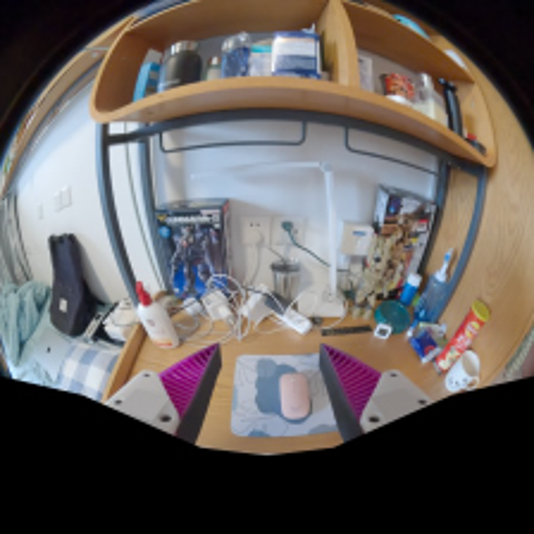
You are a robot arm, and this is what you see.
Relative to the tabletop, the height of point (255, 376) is 0 centimeters.
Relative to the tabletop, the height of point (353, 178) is 38 centimeters.
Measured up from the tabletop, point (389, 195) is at 36 centimeters.
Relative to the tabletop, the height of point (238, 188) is 34 centimeters.
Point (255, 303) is 8 centimeters above the tabletop.
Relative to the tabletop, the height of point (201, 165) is 41 centimeters.
